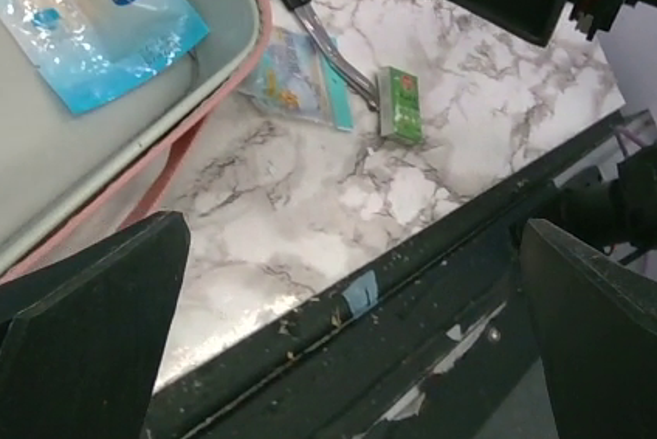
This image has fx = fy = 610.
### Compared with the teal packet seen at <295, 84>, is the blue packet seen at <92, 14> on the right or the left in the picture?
Left

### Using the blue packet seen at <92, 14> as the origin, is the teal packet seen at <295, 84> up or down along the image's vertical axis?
Down

